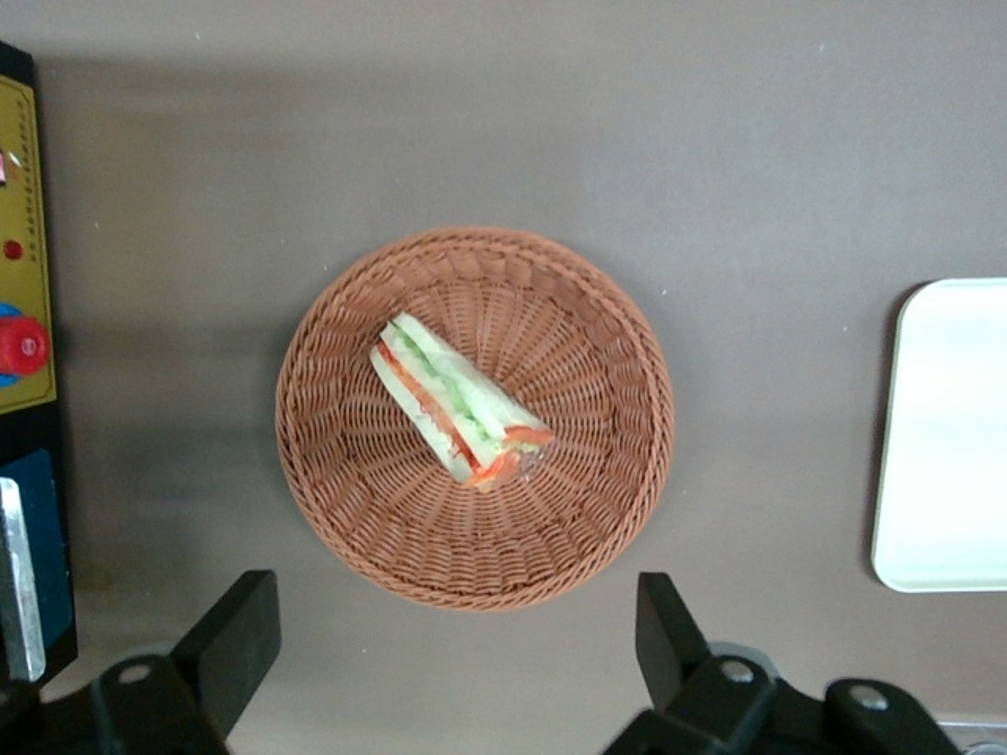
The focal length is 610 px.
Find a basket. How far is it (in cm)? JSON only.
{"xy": [339, 472], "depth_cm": 49.2}
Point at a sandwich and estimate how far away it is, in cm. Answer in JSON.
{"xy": [457, 398], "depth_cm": 40.1}
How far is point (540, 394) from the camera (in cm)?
48.1
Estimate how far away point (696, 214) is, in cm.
46.9
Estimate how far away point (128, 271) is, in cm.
48.4
